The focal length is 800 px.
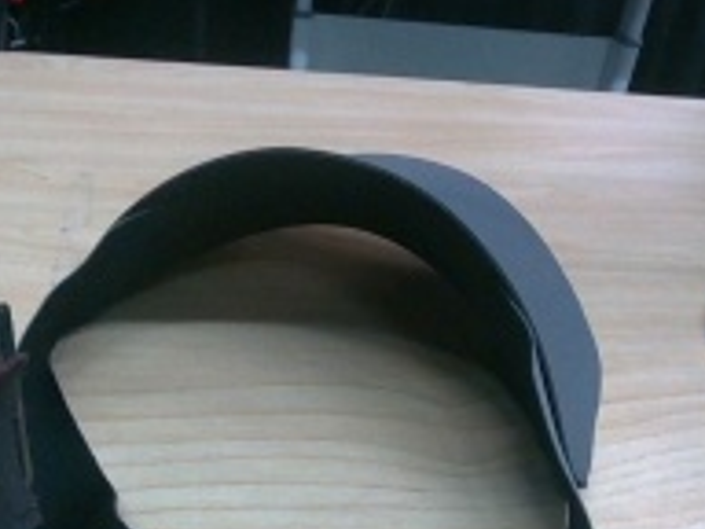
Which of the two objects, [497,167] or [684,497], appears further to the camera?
[497,167]

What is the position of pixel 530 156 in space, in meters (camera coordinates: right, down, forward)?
(0.098, -0.059, 0.449)

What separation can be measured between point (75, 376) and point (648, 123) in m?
0.431

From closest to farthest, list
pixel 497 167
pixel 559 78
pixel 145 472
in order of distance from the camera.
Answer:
pixel 145 472 < pixel 497 167 < pixel 559 78

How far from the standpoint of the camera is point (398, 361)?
25.7 cm

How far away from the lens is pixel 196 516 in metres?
0.190

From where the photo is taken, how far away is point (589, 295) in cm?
31.3

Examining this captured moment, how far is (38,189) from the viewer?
1.104ft

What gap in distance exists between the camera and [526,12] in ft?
7.021

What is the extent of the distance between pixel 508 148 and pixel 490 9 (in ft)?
5.843

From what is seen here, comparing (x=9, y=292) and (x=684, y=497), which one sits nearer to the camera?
(x=684, y=497)

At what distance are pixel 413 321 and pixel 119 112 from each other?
23.5 centimetres

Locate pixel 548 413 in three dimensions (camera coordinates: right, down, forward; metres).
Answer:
(0.048, 0.036, 0.193)

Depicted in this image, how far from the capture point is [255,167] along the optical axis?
0.750ft

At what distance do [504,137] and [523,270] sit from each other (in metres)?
0.198

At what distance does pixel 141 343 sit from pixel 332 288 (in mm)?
76

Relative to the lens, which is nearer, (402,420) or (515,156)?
(402,420)

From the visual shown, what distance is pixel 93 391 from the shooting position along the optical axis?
0.742 feet

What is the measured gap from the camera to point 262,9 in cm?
183.4

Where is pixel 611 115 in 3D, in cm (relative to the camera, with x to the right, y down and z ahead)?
(17.3, -9.9, 54.3)

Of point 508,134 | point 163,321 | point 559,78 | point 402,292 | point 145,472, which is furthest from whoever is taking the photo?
point 559,78

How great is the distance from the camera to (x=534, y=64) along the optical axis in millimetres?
1881

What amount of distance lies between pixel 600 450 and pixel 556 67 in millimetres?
1781
